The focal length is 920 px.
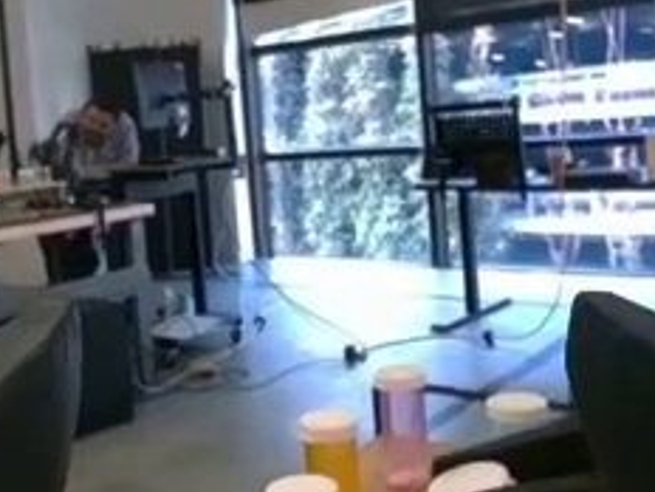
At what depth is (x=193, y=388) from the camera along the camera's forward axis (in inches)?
151.20

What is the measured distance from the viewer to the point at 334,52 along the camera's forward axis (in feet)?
17.004

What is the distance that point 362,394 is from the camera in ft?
12.043

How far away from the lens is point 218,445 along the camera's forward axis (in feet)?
10.470

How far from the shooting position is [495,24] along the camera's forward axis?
4.713 m

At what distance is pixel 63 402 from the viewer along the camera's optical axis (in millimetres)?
96

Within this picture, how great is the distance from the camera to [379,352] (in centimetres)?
418.0

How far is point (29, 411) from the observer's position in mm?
86

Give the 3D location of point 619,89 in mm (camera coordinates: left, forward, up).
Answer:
(-1371, 4440, 750)

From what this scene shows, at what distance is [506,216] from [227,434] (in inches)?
84.35

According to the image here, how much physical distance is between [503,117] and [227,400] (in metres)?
1.864

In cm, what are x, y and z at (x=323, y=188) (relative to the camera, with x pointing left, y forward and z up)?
(3.9, 531.5, 34.0)

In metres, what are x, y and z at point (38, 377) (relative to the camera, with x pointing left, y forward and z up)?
(0.028, 0.088, -0.013)

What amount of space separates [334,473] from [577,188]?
4256 mm

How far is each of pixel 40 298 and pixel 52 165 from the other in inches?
26.53

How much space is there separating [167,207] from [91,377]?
1225mm

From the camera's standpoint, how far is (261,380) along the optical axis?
3.885 meters
